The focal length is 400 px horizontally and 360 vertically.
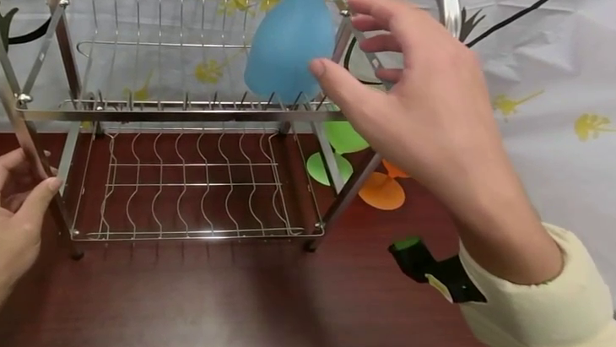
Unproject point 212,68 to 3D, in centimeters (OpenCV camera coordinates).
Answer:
(-13.2, -16.4, 54.5)

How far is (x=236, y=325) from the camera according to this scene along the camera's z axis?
500mm

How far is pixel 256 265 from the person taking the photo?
55.5 cm

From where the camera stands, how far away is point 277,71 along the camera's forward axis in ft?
1.201

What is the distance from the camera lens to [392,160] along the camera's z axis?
24.7 cm

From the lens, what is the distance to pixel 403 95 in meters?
0.238

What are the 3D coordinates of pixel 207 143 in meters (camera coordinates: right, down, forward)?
(-0.154, -0.049, 0.612)

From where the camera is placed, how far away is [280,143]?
2.250 feet

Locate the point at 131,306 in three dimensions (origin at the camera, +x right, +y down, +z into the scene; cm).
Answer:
(-20.7, 17.7, 47.1)

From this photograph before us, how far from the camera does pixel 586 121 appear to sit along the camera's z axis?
655 mm

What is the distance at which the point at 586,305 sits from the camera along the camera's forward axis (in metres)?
0.268

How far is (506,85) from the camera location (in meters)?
0.705
